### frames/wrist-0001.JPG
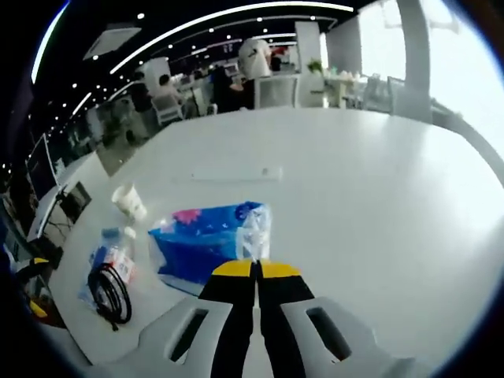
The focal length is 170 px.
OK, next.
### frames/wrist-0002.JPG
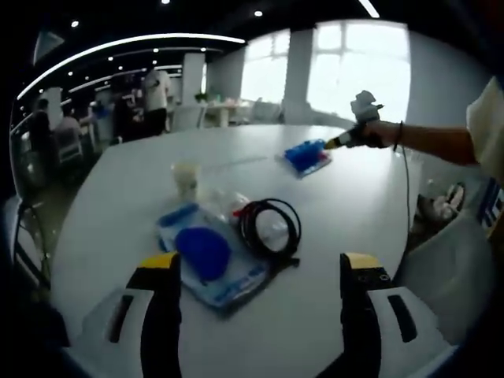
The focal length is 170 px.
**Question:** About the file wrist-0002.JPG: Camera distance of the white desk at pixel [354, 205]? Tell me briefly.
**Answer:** 40.8cm or so.

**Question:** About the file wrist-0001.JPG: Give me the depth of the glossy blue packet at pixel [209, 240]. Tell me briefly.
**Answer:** Approximately 11.9cm.

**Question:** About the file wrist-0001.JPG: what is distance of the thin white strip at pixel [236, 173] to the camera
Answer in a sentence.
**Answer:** It's 40.7cm away.

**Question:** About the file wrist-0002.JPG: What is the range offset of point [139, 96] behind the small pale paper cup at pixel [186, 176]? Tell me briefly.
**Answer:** Roughly 150.6cm farther from the camera.

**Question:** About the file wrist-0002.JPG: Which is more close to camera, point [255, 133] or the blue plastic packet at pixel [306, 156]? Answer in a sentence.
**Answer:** It's the blue plastic packet at pixel [306, 156].

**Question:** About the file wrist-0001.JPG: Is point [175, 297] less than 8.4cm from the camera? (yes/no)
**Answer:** no

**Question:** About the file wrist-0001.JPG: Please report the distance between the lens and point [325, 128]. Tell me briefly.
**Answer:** Around 55.0cm.

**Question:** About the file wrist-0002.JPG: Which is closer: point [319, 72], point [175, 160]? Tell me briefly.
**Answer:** Closer: point [175, 160]

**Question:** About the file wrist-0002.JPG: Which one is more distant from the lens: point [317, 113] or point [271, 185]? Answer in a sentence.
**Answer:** Point [317, 113] is further away.

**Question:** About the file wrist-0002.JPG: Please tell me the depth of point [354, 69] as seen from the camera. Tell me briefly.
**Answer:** Somewhere near 173.5cm.

